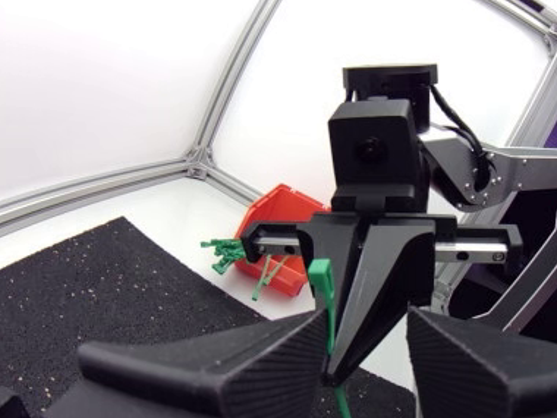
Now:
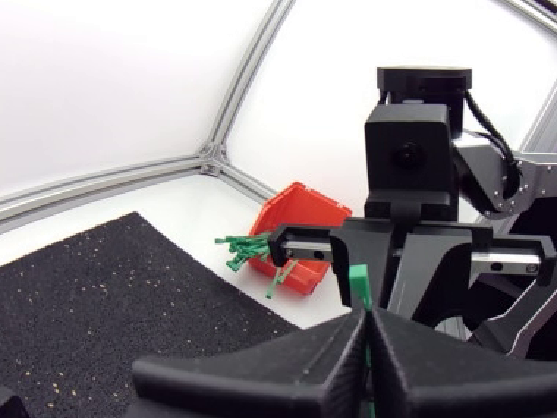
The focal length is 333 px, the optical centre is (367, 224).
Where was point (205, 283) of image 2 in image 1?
[192, 286]
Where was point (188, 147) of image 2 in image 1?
[174, 151]
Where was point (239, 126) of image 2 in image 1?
[225, 129]
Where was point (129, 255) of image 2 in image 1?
[117, 260]
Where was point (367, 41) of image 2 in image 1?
[350, 43]
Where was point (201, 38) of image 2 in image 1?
[186, 42]
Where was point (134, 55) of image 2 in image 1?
[119, 60]
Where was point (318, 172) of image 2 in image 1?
[303, 174]
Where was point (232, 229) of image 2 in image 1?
[218, 232]
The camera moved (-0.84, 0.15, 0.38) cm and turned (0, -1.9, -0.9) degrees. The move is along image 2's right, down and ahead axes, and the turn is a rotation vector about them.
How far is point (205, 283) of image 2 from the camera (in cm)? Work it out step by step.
In image 1: (192, 286)
Lens distortion: too large to triangulate
Depth ≈ 45.2 cm
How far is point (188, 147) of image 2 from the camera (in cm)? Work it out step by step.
In image 1: (174, 151)
Lens distortion: too large to triangulate
Depth ≈ 74.6 cm
